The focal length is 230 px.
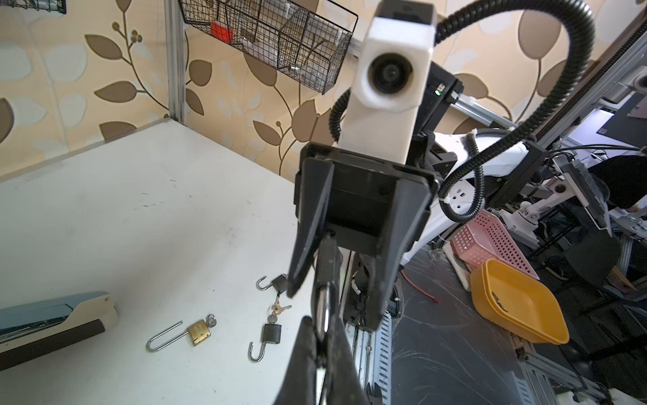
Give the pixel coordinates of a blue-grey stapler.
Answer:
[52, 316]

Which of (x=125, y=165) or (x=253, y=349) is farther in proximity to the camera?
(x=125, y=165)

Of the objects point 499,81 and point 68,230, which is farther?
point 499,81

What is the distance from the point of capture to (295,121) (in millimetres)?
734

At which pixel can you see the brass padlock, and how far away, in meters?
(199, 333), 0.373 meters

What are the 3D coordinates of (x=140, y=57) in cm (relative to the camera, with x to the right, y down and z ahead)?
(-50.0, -37.0, 61.5)

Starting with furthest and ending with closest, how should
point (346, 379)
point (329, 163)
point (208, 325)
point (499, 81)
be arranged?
point (499, 81), point (208, 325), point (329, 163), point (346, 379)

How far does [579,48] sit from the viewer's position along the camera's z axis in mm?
113

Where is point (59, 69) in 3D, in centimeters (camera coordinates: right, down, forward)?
(-55.2, -26.0, 47.1)

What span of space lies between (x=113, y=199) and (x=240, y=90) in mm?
448

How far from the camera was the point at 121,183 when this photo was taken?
525 millimetres

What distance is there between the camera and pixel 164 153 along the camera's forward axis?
642 millimetres

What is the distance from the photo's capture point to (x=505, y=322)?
0.616 meters

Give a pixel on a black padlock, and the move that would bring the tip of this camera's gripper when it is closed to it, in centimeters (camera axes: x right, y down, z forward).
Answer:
[327, 262], offset (0.3, -2.4, 1.6)

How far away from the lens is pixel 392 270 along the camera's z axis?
10.9cm

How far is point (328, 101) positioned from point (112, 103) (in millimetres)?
583

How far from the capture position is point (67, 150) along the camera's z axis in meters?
0.542

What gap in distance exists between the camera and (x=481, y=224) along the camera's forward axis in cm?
103.5

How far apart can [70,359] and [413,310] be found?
64.0 centimetres

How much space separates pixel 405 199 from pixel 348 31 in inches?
22.43
